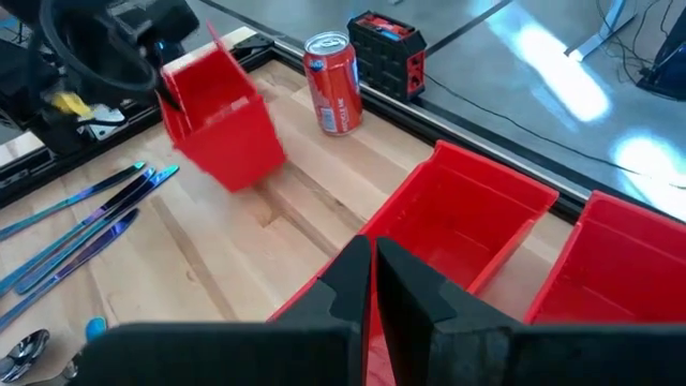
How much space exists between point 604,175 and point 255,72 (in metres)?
1.641

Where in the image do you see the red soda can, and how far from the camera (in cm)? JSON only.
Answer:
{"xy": [333, 69], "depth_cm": 41.4}

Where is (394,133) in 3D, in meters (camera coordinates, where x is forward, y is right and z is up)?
(0.474, 0.073, 0.078)

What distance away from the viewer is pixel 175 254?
0.401 meters

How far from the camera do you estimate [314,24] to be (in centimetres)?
294.3

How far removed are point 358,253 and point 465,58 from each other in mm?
2541

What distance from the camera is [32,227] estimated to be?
46.5 centimetres

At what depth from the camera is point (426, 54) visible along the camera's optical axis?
2.413 meters

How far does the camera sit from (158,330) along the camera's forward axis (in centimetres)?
3.4

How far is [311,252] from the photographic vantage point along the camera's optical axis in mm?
376

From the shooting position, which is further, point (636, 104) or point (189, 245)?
point (636, 104)

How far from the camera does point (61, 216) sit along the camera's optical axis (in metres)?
0.471

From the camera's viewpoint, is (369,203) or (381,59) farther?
(381,59)

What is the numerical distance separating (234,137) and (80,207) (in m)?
0.273

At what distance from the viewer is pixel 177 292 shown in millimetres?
369

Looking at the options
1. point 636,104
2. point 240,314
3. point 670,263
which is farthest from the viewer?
point 636,104

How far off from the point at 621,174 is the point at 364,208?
1692mm

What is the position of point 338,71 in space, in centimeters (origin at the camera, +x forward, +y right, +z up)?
(41.7, -0.4, 14.3)
